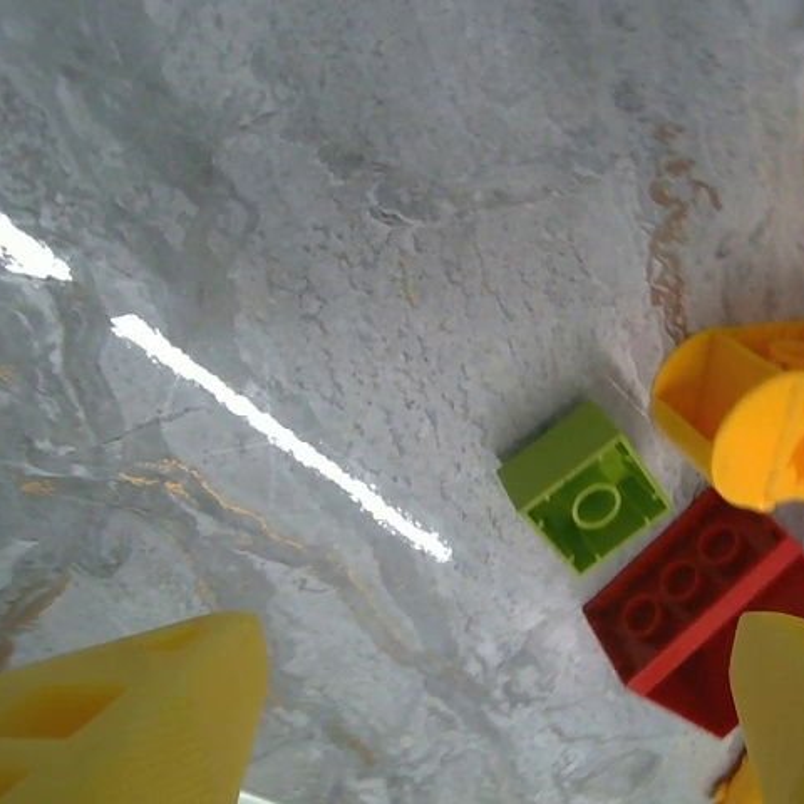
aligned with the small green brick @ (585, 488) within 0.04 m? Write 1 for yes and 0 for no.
1

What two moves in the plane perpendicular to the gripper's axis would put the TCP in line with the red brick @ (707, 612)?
Right 5.9 cm, down 6.0 cm.

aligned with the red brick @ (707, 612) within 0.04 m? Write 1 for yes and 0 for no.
0

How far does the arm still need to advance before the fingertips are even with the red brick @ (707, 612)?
About 7.2 cm.

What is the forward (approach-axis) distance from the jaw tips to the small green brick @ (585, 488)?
About 7.0 cm.

